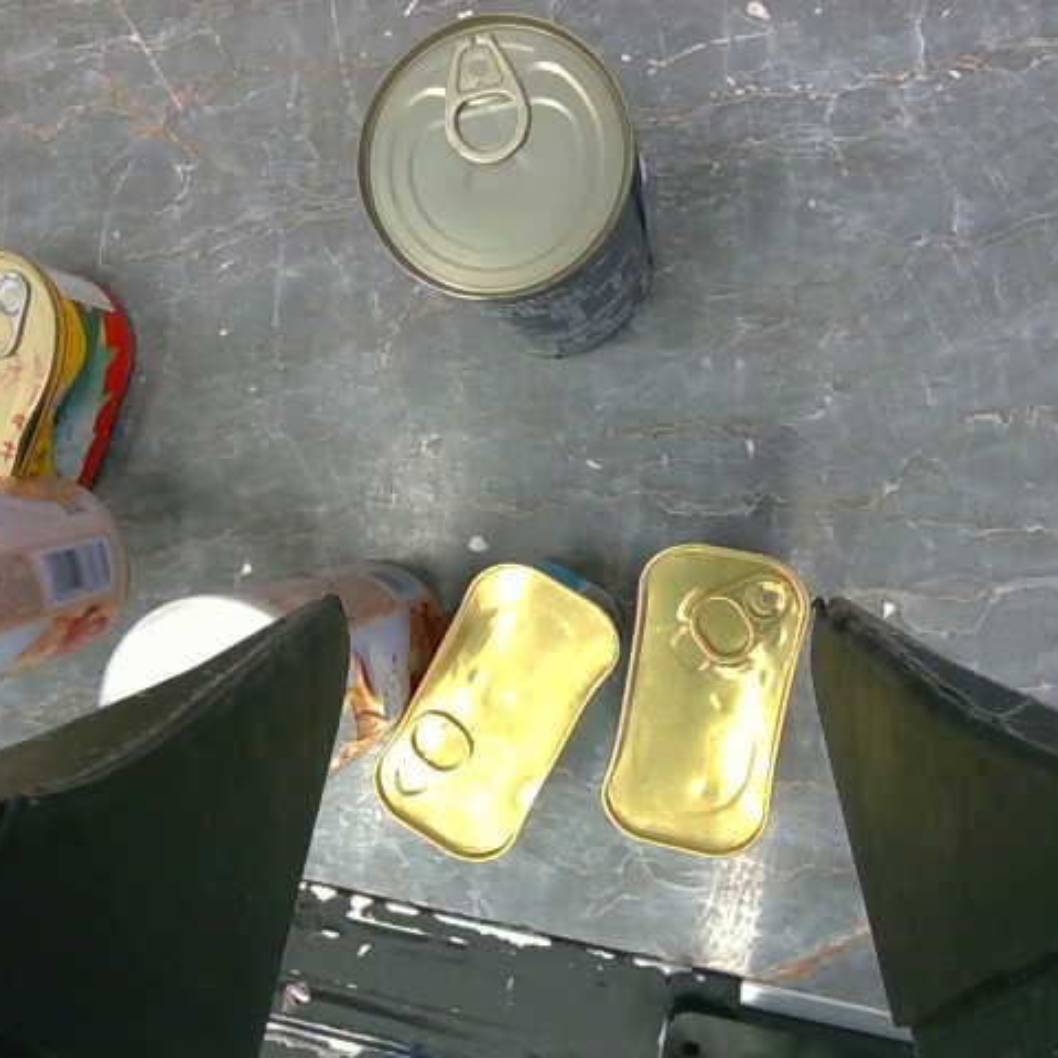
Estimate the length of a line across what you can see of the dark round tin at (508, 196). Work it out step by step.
True size ≈ 7.2 cm
Edges: (449, 295), (594, 55)
Size in pixels = √((594 - 449)² + (295 - 55)²) = 280 px
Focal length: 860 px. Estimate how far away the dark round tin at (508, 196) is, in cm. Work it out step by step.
Distance = focal length · true size / size in pixels = 860 · 7.2 / 280 = 22.1 cm
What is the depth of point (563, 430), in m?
0.332
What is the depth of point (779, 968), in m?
0.330
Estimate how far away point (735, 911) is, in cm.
33.1
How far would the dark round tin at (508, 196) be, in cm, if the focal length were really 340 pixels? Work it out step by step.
Distance = focal length · true size / size in pixels = 340 · 7.2 / 280 = 8.7 cm
